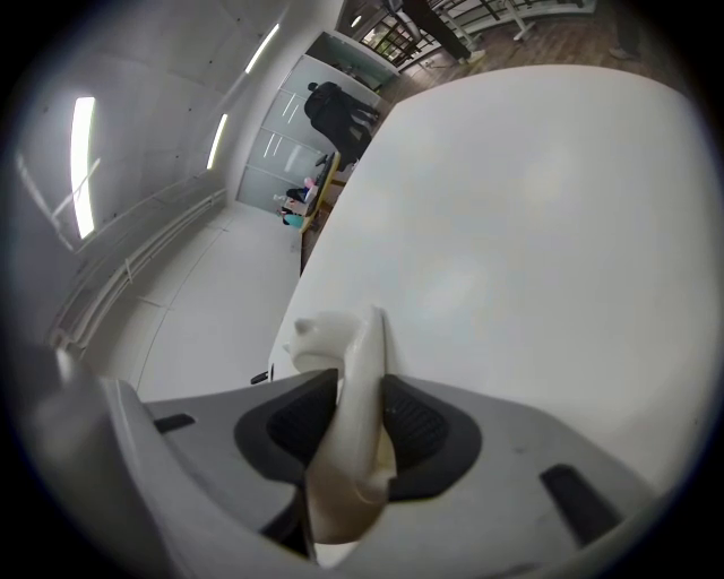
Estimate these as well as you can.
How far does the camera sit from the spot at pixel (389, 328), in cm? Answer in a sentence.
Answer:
The depth at the spot at pixel (389, 328) is 13 centimetres.
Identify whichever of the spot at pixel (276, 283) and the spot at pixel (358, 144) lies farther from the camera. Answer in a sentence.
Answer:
Comparing the spot at pixel (276, 283) with the spot at pixel (358, 144), the object at greater depth is the spot at pixel (276, 283).
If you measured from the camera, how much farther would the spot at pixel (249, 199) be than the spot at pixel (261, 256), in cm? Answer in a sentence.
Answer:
Compared with the spot at pixel (261, 256), the spot at pixel (249, 199) is farther from the lens by 71 centimetres.
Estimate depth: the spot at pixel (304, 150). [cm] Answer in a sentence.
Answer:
Looking through the camera, the spot at pixel (304, 150) is about 372 centimetres away.
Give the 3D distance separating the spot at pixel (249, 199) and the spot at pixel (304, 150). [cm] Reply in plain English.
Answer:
Straight-line distance, the spot at pixel (249, 199) to the spot at pixel (304, 150): 215 centimetres.
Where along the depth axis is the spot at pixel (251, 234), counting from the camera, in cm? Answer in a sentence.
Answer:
The depth of the spot at pixel (251, 234) is 381 centimetres.
